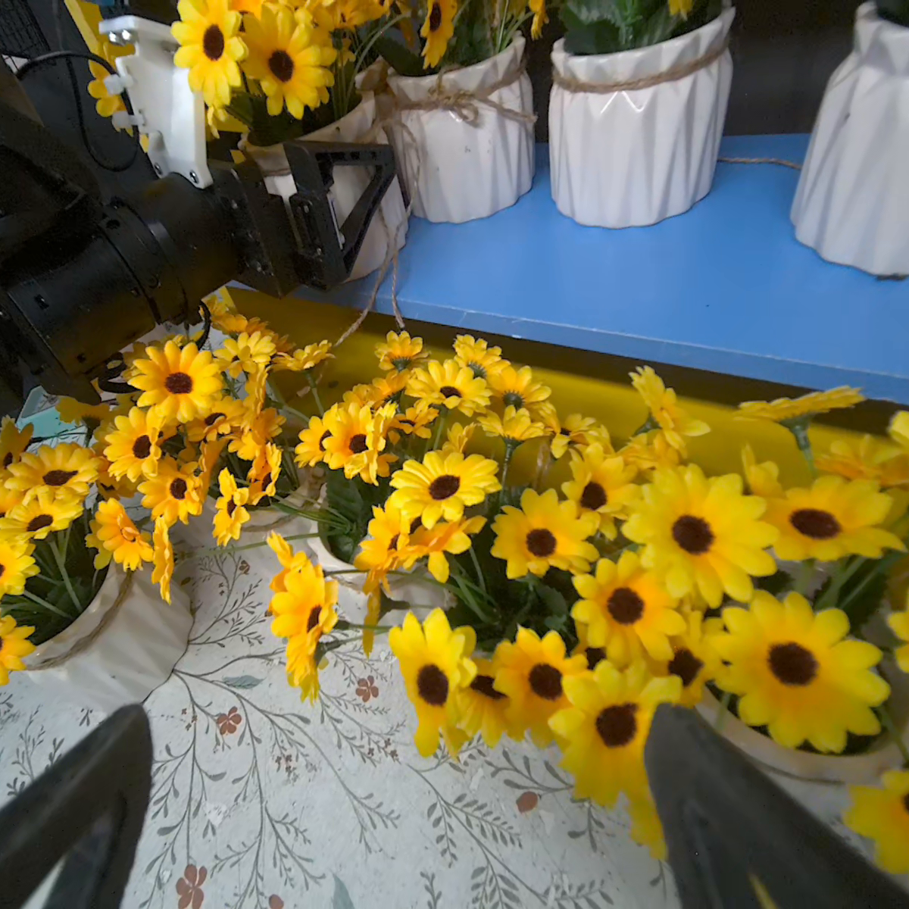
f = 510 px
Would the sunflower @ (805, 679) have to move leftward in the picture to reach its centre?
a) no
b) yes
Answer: b
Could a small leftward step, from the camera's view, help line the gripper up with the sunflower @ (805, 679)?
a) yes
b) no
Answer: b
